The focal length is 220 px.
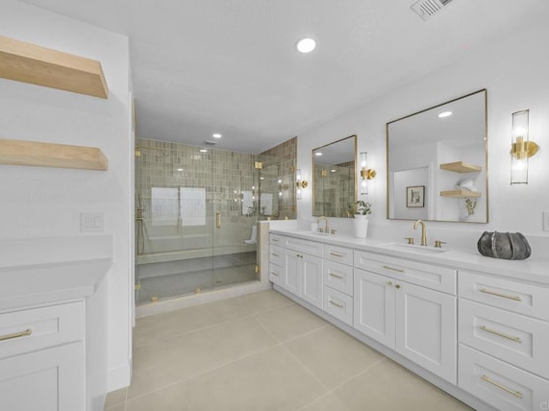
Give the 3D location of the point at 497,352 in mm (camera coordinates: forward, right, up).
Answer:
(1237, 1212, -802)

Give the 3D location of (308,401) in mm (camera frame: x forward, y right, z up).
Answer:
(1402, 209, -1232)

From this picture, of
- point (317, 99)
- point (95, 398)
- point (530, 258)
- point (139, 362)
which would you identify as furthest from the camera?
point (317, 99)

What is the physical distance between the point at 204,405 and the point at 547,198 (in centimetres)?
254

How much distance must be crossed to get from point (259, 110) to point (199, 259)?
224 centimetres

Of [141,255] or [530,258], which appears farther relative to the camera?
[141,255]

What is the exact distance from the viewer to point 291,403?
4.54ft

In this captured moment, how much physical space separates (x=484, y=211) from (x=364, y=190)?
1.08 m

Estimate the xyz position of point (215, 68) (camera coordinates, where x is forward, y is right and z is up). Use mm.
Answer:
(1962, -522, 1217)

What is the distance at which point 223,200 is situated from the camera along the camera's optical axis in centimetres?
344

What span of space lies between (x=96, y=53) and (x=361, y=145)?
2.57m

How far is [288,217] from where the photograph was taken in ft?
13.0

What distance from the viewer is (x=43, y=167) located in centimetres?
132

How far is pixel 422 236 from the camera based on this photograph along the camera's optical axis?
2027 millimetres

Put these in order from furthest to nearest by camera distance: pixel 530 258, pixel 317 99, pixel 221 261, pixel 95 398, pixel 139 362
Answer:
pixel 221 261 → pixel 317 99 → pixel 139 362 → pixel 530 258 → pixel 95 398

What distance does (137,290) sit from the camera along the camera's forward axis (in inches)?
104

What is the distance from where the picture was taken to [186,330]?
2191mm

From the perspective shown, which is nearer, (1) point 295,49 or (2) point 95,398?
(2) point 95,398

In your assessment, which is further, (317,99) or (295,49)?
(317,99)

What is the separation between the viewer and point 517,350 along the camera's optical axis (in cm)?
118

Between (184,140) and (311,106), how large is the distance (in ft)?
8.17

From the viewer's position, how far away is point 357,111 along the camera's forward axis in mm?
2747

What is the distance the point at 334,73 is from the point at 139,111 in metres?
2.39
